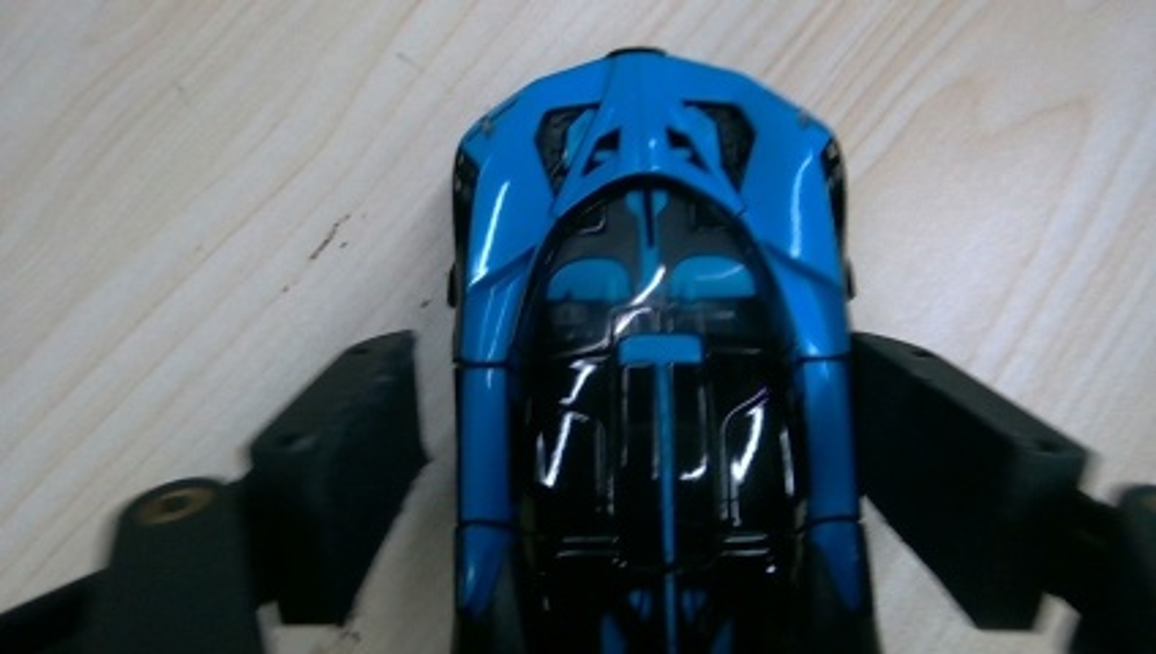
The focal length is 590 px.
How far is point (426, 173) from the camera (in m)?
0.129
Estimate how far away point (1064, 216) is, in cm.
11.9
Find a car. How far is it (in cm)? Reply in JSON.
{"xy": [652, 290], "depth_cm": 7.7}
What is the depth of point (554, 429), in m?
0.075
